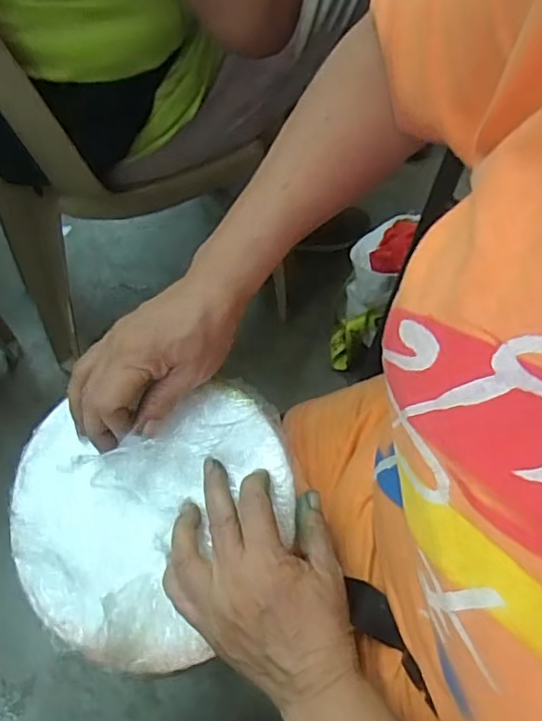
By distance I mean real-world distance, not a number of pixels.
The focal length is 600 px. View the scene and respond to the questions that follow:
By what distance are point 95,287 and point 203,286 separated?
2.861 feet

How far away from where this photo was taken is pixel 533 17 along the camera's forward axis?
233 mm

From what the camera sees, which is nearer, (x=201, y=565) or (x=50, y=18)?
(x=201, y=565)

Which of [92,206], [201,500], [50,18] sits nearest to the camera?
[201,500]

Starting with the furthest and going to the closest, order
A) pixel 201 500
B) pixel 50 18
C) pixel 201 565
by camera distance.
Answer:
1. pixel 50 18
2. pixel 201 500
3. pixel 201 565

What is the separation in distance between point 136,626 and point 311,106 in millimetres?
331

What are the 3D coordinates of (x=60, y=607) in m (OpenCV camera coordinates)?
(-0.135, 0.160, 0.364)

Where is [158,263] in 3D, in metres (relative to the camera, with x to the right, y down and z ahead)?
(-0.223, -0.182, 1.178)

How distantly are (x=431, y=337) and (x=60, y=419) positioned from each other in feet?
0.882

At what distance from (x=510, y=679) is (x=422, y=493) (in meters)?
0.070

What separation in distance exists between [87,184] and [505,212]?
1.898ft

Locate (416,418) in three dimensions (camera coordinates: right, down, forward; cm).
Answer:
(5.8, 2.5, 24.3)

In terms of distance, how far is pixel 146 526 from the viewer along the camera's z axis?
0.371 m

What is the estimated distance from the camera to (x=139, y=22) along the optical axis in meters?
0.569

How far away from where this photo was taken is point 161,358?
351mm

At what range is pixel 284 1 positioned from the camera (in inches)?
21.17

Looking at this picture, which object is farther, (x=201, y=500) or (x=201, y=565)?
(x=201, y=500)

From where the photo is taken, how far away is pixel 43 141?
0.639 meters

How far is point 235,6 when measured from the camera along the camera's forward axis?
519 millimetres

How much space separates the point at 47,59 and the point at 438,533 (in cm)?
54.8

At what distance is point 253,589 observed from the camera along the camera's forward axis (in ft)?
1.031

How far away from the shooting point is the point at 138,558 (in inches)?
14.45
